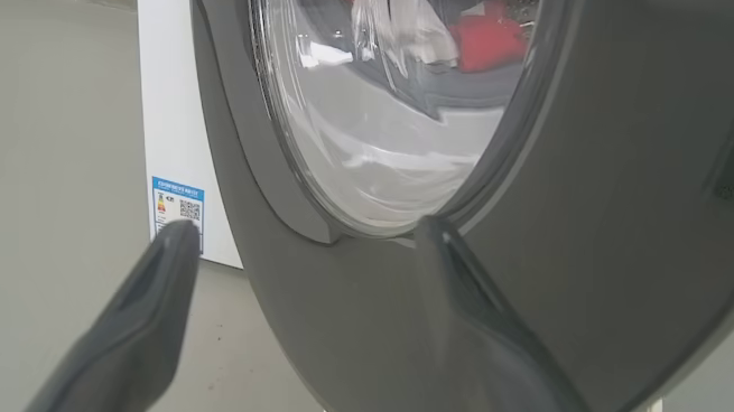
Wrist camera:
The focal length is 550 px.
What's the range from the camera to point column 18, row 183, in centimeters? around 77.7 centimeters
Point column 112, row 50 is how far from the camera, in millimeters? around 1133 millimeters
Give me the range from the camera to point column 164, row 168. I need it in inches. around 24.7 inches
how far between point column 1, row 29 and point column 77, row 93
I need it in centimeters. around 35.1 centimeters
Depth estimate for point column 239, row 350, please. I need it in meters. around 0.643 meters
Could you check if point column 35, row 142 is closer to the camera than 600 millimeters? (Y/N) N
